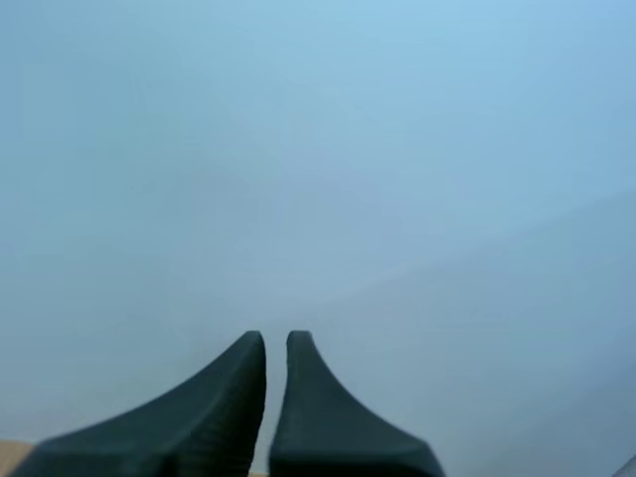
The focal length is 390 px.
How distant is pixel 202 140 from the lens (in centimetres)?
27.0

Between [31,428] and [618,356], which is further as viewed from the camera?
[31,428]

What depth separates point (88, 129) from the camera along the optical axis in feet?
0.88

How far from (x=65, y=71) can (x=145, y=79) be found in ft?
0.17

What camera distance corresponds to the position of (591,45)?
22.8 cm

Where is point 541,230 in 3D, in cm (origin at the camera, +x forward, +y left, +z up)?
(29.9, -17.2, 1.0)

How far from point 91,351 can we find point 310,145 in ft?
1.08

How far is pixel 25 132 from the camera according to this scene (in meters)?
0.27

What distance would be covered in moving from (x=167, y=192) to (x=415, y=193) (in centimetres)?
18.8

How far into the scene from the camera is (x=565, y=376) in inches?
15.34

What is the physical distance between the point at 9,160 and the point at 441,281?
0.35 meters

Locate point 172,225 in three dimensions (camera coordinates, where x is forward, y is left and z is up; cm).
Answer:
(31.0, 11.9, 1.4)

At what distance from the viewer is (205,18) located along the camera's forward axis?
0.745 feet

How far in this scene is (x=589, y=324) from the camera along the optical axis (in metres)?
0.35

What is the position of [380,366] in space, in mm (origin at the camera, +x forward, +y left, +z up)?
(395, -61, -127)

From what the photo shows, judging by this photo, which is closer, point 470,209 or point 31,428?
point 470,209

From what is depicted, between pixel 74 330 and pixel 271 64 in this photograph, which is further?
pixel 74 330

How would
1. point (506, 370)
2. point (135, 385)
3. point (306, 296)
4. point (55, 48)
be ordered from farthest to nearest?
1. point (135, 385)
2. point (506, 370)
3. point (306, 296)
4. point (55, 48)

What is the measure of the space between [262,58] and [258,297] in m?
0.20

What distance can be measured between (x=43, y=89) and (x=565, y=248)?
0.40 meters

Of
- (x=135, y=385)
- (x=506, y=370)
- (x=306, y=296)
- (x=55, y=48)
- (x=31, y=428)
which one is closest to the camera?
(x=55, y=48)

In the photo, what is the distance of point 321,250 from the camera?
0.32 m

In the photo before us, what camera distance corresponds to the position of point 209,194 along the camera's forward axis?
29.3cm
